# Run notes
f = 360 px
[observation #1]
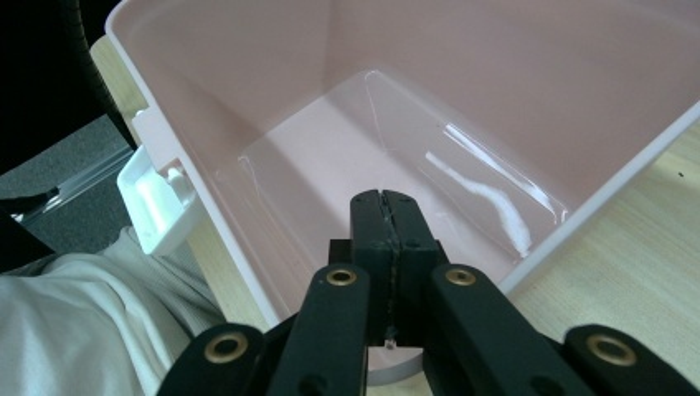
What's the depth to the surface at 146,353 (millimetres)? About 240 millimeters
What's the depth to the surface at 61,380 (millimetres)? About 216 millimeters
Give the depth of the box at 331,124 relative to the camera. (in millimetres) About 280 millimeters
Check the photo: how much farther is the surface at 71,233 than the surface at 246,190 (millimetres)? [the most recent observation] About 865 millimeters
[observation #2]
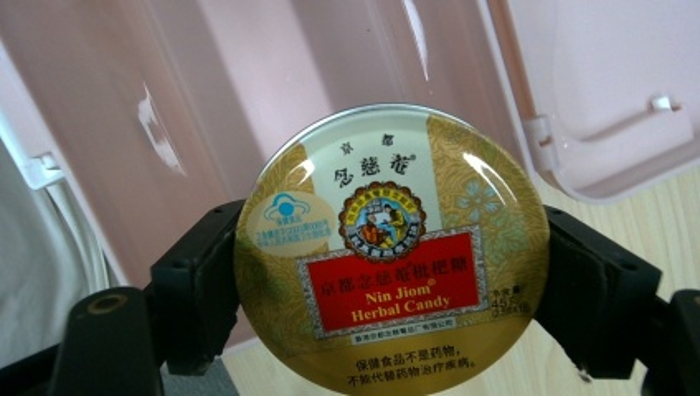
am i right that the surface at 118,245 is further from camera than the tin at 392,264 Yes
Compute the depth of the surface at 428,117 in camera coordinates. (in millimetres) About 64 millimeters
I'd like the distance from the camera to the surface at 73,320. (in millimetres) About 56 millimeters
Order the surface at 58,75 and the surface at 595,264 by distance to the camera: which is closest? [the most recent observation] The surface at 595,264
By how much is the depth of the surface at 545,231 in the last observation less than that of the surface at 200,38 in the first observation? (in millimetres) 141 millimeters
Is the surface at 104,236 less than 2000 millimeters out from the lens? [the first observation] Yes
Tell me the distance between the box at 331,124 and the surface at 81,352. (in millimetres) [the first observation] About 230 millimeters
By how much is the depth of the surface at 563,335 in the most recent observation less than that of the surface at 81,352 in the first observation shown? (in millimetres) 159 millimeters
